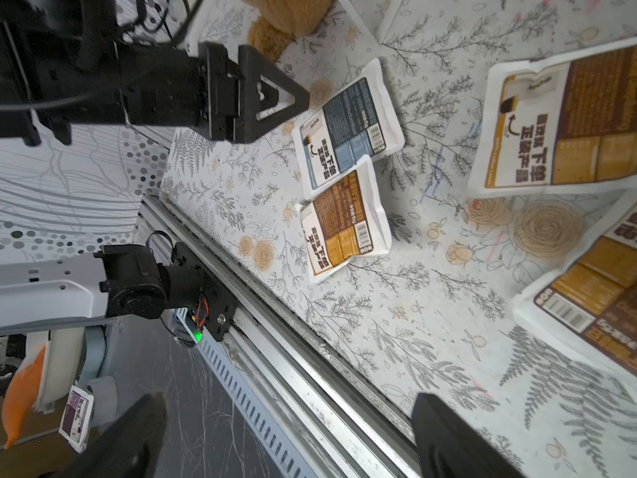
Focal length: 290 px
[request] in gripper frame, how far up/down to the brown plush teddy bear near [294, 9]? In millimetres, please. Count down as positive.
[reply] -165
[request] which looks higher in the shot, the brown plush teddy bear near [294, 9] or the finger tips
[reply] the brown plush teddy bear near [294, 9]
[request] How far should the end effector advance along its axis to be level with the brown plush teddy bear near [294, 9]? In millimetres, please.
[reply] 331
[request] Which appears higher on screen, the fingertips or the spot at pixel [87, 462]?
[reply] the fingertips
